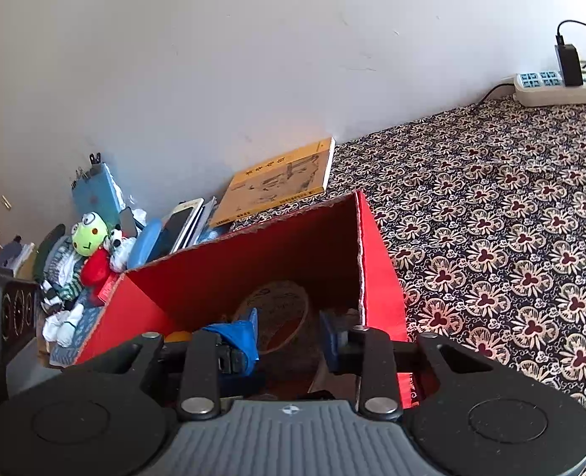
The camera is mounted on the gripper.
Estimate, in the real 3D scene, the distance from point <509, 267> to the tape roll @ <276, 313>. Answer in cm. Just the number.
23.8
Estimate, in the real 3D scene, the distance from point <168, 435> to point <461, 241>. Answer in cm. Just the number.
31.9
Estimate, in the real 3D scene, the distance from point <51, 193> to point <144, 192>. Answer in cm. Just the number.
52.7
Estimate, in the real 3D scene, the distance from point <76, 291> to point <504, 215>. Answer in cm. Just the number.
104.1
